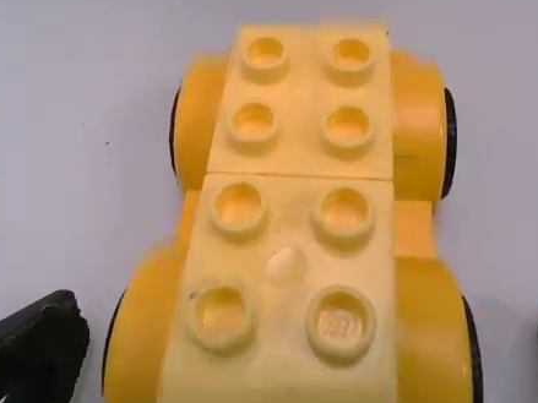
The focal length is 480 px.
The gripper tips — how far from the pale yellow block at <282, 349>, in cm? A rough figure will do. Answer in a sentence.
Right now, the pale yellow block at <282, 349> is 3 cm from the gripper tips.
